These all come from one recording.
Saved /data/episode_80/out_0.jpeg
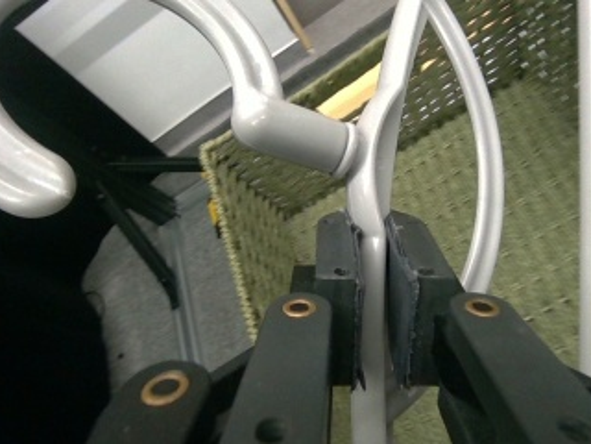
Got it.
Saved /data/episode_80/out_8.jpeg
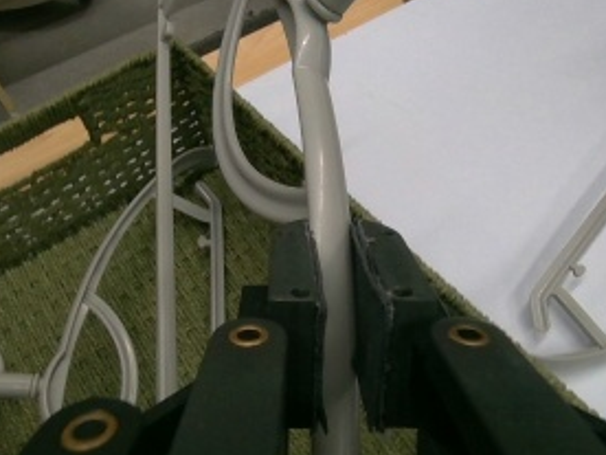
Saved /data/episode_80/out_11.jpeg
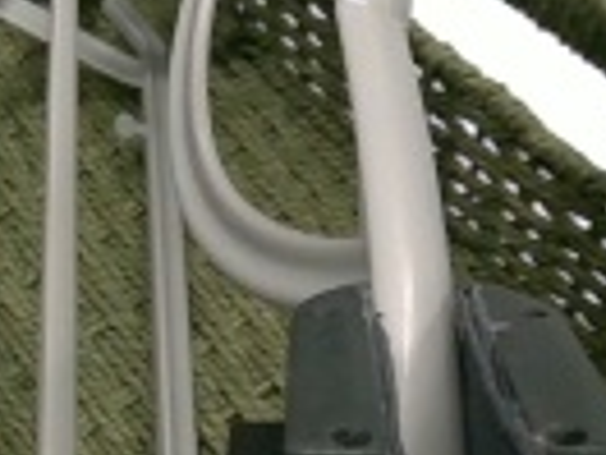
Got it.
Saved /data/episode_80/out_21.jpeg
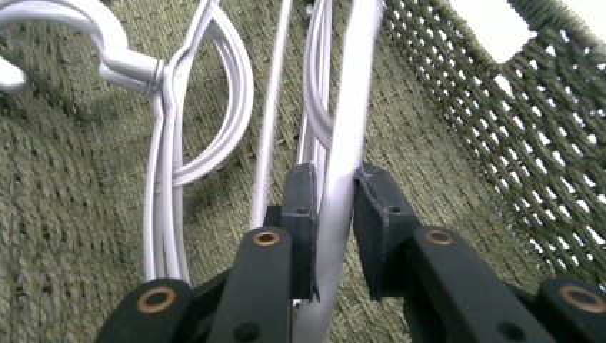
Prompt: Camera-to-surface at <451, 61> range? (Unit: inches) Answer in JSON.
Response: {"estimate_in": 8.3}

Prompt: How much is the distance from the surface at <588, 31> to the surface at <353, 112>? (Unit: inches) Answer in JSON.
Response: {"estimate_in": 4.9}

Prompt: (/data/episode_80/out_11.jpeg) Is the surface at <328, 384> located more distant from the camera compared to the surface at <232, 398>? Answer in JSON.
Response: {"estimate": false}

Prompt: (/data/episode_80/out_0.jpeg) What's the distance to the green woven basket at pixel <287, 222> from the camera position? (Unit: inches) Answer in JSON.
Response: {"estimate_in": 15.0}

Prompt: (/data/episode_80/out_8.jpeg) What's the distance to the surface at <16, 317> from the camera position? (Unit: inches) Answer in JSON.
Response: {"estimate_in": 13.1}

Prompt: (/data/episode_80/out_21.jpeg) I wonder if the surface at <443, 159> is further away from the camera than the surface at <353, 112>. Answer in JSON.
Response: {"estimate": true}

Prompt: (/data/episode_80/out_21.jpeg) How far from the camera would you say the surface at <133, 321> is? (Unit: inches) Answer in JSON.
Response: {"estimate_in": 2.1}

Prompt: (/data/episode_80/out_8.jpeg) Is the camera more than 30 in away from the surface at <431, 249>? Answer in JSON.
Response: {"estimate": false}

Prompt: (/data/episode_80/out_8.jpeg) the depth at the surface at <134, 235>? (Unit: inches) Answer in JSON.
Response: {"estimate_in": 14.7}

